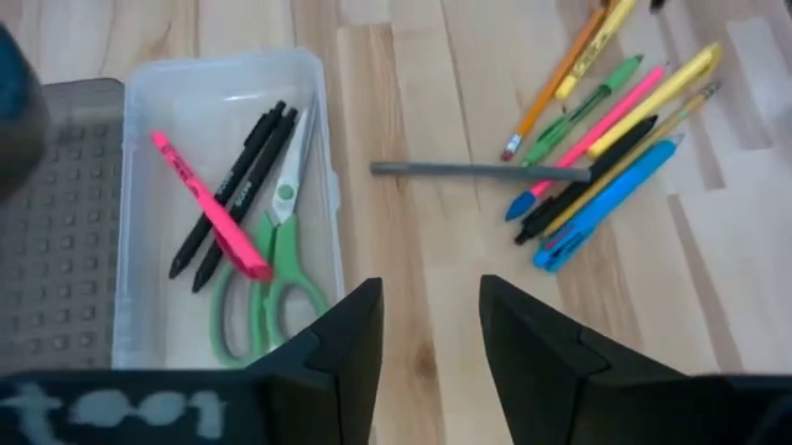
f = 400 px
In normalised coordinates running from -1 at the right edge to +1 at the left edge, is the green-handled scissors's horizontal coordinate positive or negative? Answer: Positive
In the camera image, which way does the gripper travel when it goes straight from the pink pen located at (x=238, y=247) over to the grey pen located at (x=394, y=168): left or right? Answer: Right
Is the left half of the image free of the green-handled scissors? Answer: No
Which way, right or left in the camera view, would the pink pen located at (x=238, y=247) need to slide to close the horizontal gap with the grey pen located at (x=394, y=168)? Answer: Right
